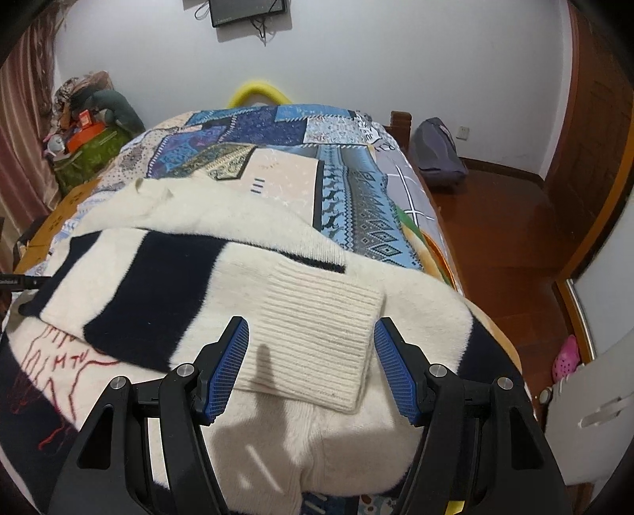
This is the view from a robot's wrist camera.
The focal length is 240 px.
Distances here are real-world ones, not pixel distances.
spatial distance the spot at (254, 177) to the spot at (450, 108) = 148.2 cm
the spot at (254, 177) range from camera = 25.9 cm
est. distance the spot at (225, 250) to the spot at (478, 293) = 91.2 cm
